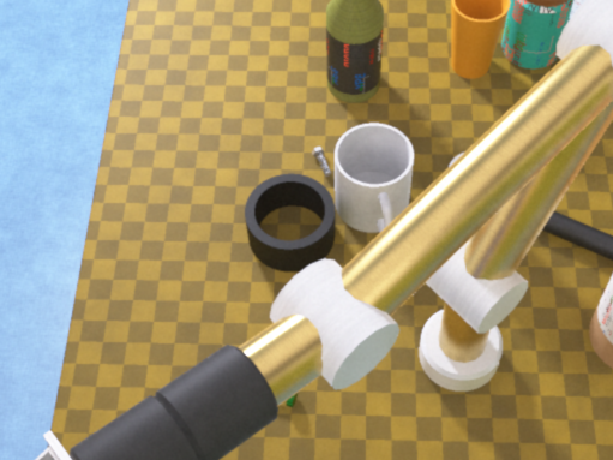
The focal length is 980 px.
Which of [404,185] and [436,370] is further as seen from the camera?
[404,185]

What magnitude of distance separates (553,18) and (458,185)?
1.721 ft

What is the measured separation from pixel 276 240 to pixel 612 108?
40.6 centimetres

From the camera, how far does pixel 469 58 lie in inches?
45.77

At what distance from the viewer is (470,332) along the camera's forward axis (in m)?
0.901

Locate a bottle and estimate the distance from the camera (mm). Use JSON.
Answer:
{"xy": [354, 39], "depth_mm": 1090}

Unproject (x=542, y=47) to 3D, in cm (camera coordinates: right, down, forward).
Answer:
(28.1, -21.7, 116.4)

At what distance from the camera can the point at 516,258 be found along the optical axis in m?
0.824

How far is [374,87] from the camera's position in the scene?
1175mm

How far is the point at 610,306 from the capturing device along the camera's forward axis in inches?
36.75

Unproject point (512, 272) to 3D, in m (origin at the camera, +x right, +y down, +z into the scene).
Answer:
(0.177, 0.036, 0.838)

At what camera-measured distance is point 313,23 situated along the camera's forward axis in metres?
1.254

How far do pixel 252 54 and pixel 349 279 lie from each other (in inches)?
24.48

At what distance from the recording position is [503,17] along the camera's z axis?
111.0cm

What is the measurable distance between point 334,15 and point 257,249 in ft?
0.897

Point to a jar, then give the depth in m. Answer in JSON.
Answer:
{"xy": [538, 12], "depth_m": 1.118}

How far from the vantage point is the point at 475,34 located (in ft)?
3.681

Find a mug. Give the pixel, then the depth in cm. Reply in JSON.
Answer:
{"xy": [372, 165], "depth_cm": 111.2}
